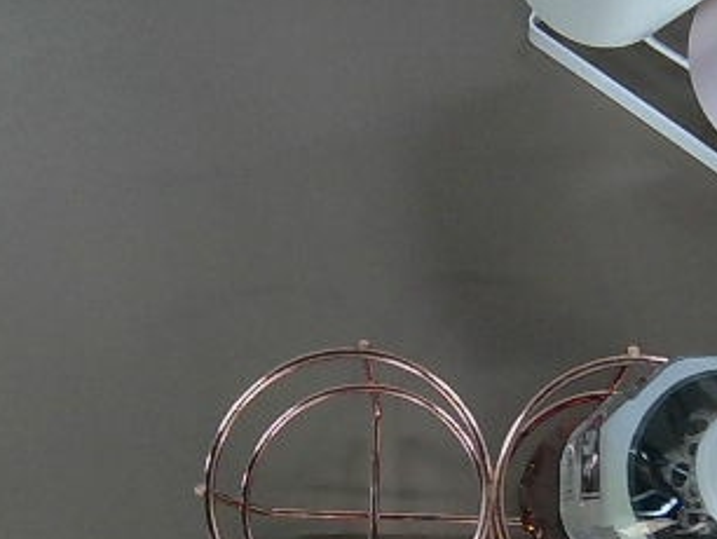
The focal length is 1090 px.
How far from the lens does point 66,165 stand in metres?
0.502

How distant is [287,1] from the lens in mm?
509

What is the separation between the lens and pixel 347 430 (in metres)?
0.457

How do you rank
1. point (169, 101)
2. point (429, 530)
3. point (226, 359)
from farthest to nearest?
point (169, 101) → point (226, 359) → point (429, 530)

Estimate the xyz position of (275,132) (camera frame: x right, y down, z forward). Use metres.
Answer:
(-0.037, -0.060, 0.494)

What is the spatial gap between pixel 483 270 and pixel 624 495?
19.4 centimetres

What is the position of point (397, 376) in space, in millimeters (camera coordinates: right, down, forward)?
(16, 45, 461)

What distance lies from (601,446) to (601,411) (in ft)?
0.088

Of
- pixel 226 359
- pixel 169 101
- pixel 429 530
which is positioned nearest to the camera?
pixel 429 530

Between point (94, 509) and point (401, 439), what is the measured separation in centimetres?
13.3

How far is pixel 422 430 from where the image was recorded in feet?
1.488

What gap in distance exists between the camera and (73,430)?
471mm

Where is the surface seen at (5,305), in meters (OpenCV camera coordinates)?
(-0.154, 0.017, 0.489)

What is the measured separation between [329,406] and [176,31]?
18.7 centimetres

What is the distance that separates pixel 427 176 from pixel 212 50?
0.379 ft

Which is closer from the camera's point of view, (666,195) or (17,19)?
(666,195)

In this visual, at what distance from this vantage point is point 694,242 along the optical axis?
1.507 ft

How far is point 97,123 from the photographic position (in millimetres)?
505

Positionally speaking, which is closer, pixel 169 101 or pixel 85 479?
pixel 85 479

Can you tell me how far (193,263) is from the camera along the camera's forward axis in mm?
484

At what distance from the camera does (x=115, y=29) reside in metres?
0.516

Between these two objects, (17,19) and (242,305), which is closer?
(242,305)
